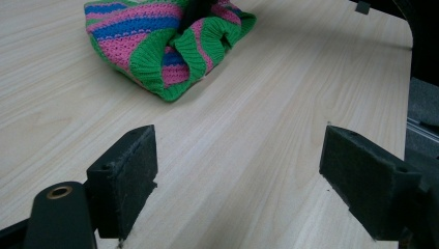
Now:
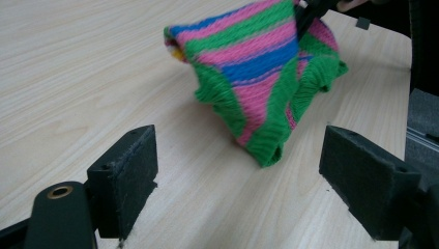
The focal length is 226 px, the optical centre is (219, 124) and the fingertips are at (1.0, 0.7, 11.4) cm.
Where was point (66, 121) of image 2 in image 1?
[47, 112]
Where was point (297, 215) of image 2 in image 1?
[295, 208]
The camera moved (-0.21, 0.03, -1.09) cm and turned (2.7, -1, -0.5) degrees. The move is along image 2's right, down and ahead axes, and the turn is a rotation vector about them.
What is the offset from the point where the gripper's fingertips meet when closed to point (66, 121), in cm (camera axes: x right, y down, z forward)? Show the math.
Match in image 1: (47, 112)
Lens distortion: small
Corrected for the turn = (47, 112) rotated by (-2.7, 1, 0.5) degrees = (53, 121)
Disparity in x = 53 - 66 = -13 px
Pixels from centre = 53 - 219 = -166 px
Depth = (focal length · move right - pixels from centre · move ahead) / disparity = (226 · (-0.21) - (-166) · (-1.09)) / (-13) = (-47.46 - 180.94) / (-13) = -228.4 / (-13) = 17.6 cm
Right of the camera ≈ -12.1 cm
Down from the camera ≈ -0.2 cm
Offset = (right, down, depth) - fingertips = (-12.1, -0.2, 17.6) - (1.0, 0.7, 11.4) = (-13.1, -0.9, 6.2) cm
Would closing now pinch that exact spot? no
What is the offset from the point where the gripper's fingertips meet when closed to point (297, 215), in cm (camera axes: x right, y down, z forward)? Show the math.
Match in image 1: (295, 208)
Lens distortion: small
Corrected for the turn = (295, 208) rotated by (-2.7, 1, 0.5) degrees = (300, 222)
Disparity in y = 222 - 215 = 7 px, too small to triangulate
Estimated depth ≈ 15.6 cm
Right of the camera = (x - centre x) · depth / focal length = (297 - 219) · 15.6 / 226 = 5.4 cm
Down from the camera = (y - centre y) · depth / focal length = (215 - 124) · 15.6 / 226 = 6.3 cm
Offset = (right, down, depth) - fingertips = (5.4, 6.3, 15.6) - (1.0, 0.7, 11.4) = (4.4, 5.6, 4.2) cm
Would closing now pinch that exact spot? no
